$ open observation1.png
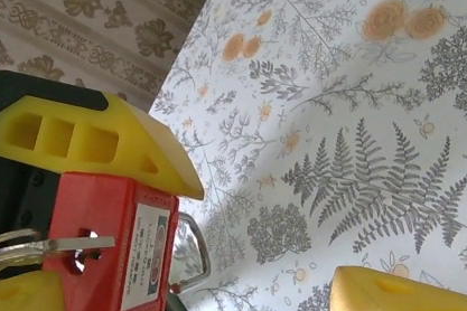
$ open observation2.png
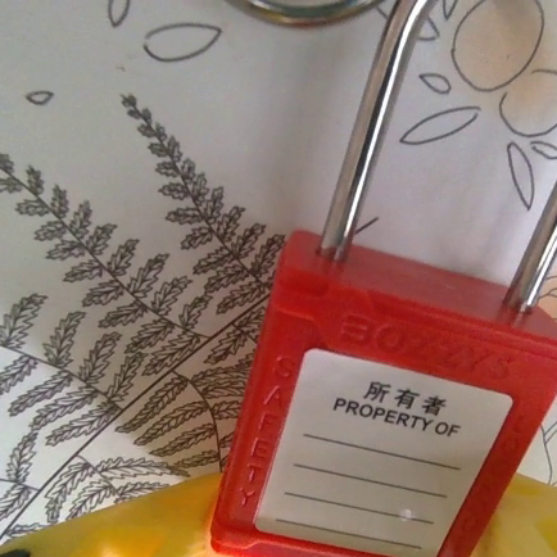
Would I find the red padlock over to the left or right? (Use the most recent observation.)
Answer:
right
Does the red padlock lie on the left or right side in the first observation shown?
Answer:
left
